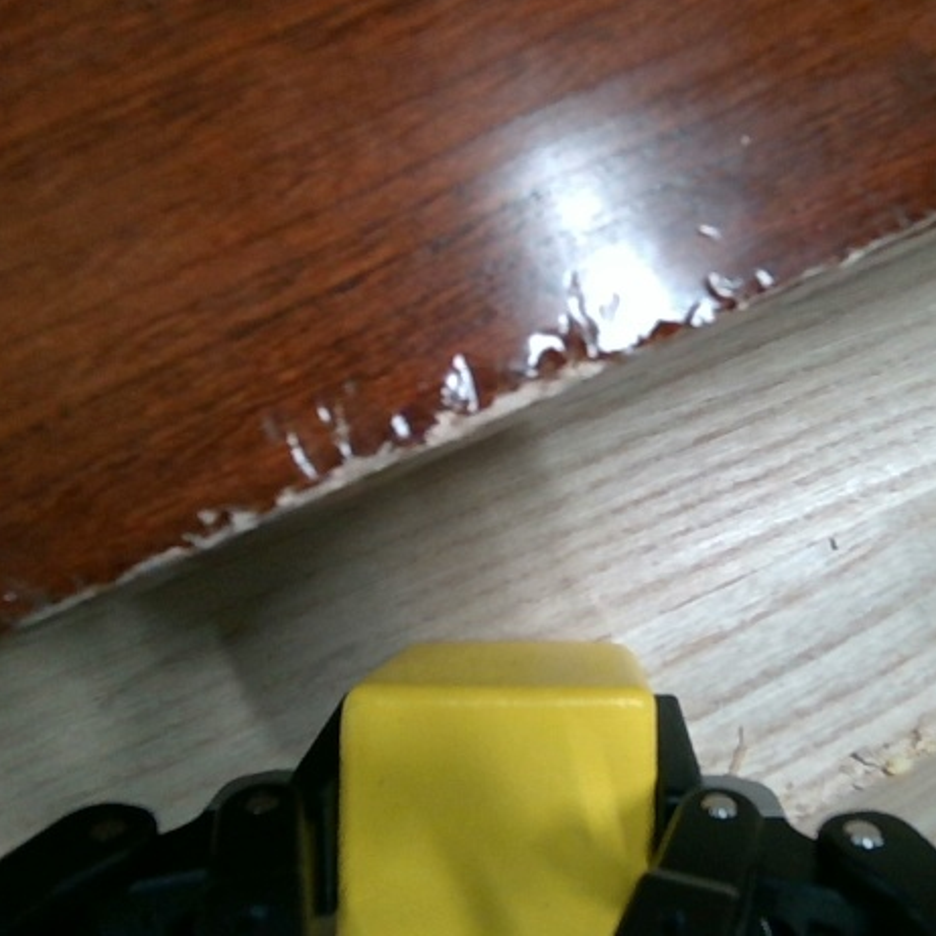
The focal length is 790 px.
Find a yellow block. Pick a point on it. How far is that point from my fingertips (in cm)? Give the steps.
Where the fingertips would meet: at (515, 737), depth ~ 16.4 cm
Yellow block: at (502, 762), depth ~ 11.8 cm
Ahead = object depth - fingertip depth = 11.8 - 16.4 = -4.6 cm
Right of the fingertips ~ 0.1 cm
Down from the fingertips ~ -1.3 cm
Total distance = sqrt(ahead**2 + right**2 + down**2) = sqrt((-4.6)**2 + 0.1**2 + (-1.3)**2) = 4.8 cm
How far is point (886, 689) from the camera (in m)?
0.180
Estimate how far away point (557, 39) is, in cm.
9.5
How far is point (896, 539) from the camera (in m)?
0.183
